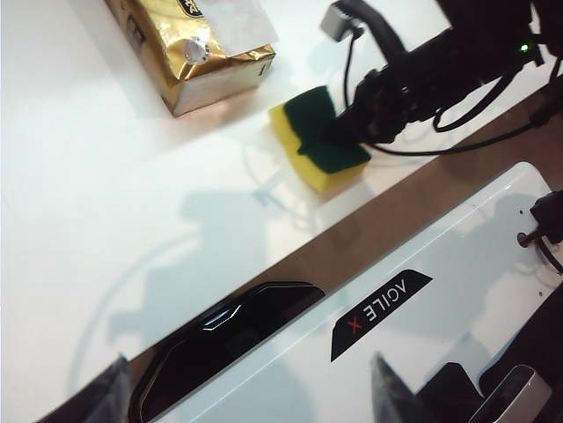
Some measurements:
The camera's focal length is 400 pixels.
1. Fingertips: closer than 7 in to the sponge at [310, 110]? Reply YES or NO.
NO.
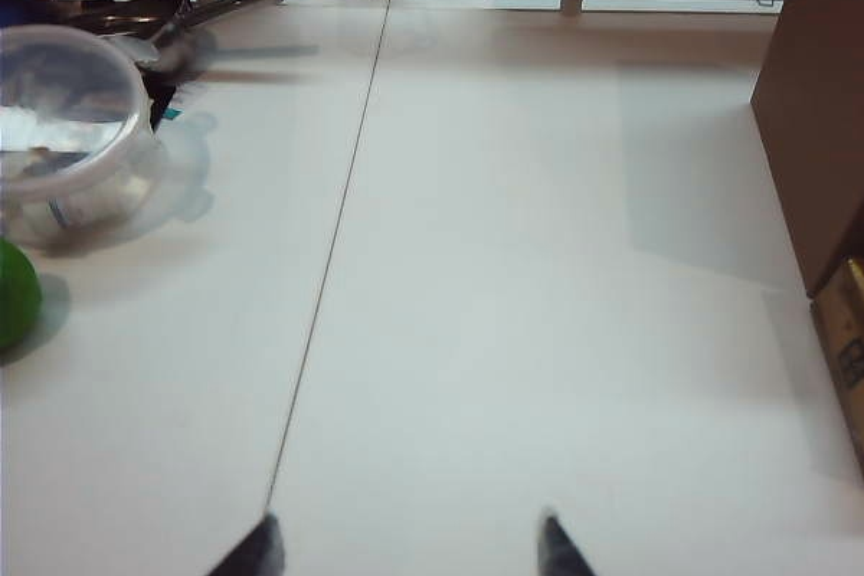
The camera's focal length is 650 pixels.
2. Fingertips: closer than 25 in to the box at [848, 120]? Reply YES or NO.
YES.
